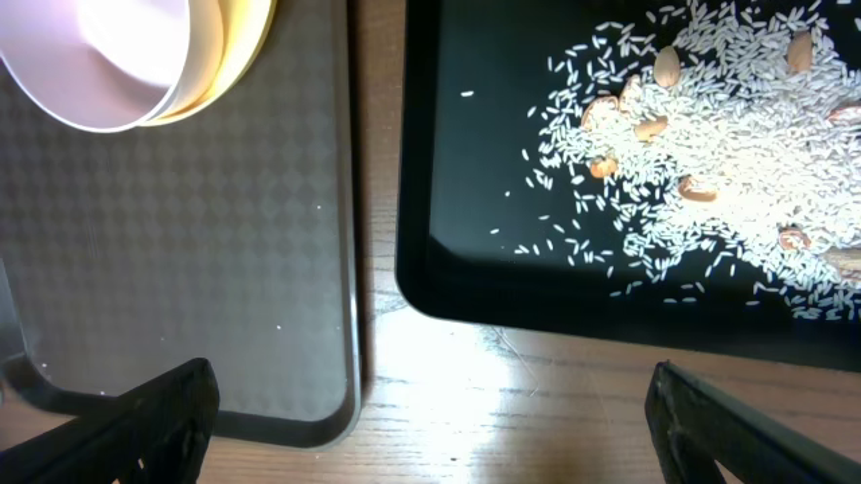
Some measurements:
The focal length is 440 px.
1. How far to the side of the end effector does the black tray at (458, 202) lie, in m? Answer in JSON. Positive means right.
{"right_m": 0.017}
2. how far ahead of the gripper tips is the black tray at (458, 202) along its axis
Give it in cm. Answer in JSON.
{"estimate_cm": 17.0}
